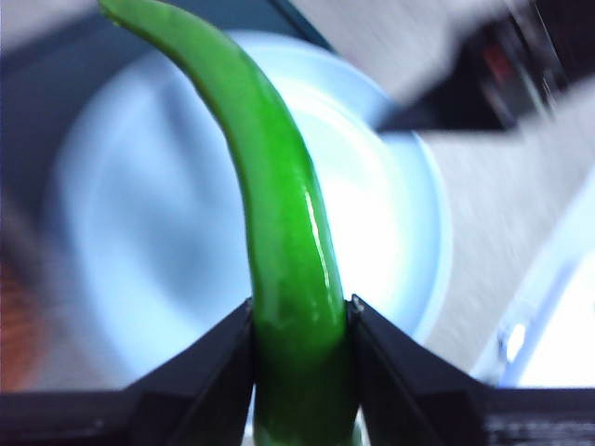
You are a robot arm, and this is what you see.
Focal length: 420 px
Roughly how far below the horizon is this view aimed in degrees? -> 69
